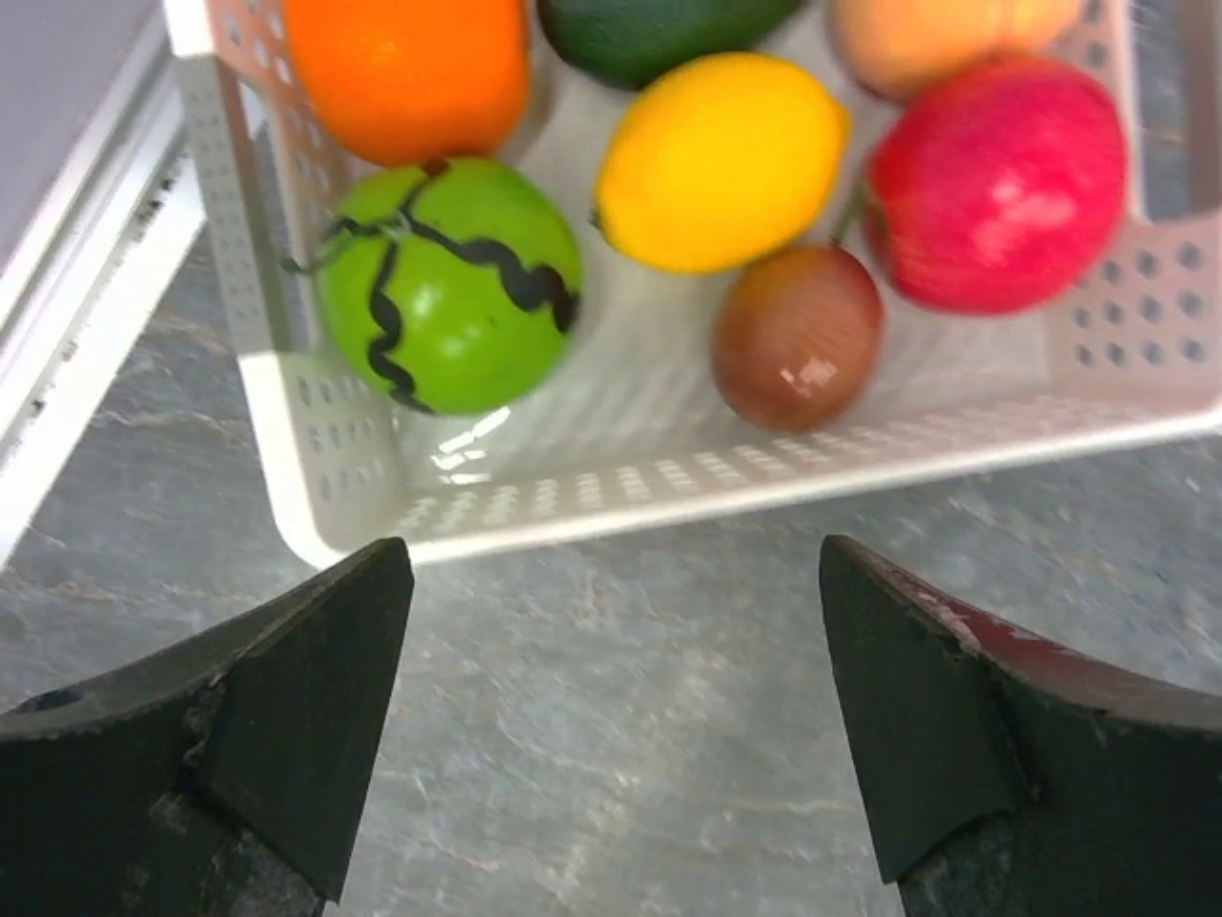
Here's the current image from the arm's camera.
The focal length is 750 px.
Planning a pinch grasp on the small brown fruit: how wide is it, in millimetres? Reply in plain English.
Approximately 56 millimetres.
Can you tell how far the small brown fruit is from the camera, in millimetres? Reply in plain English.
Depth: 241 millimetres.
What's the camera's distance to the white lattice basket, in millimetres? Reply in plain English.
The white lattice basket sits about 218 millimetres away.
